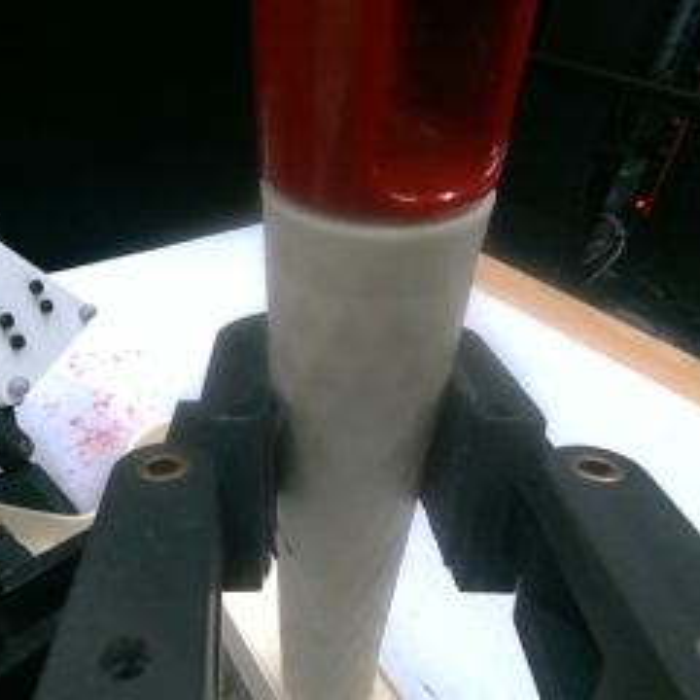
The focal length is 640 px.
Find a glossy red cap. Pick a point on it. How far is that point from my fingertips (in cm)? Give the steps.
Where the fingertips would meet: at (340, 386), depth ≈ 11.2 cm
Glossy red cap: at (389, 100), depth ≈ 5.7 cm
Forward = object depth - fingertip depth = 5.7 - 11.2 = -5.5 cm
Right of the fingertips ≈ 0.0 cm
Down from the fingertips ≈ -2.9 cm
Distance = √(forward² + right² + down²) = √((-5.5)² + 0.0² + (-2.9)²) = 6.2 cm
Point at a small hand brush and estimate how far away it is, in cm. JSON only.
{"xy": [371, 438], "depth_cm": 8.1}
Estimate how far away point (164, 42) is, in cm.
107.8
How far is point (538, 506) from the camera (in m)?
0.072
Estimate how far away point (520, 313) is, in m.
0.490
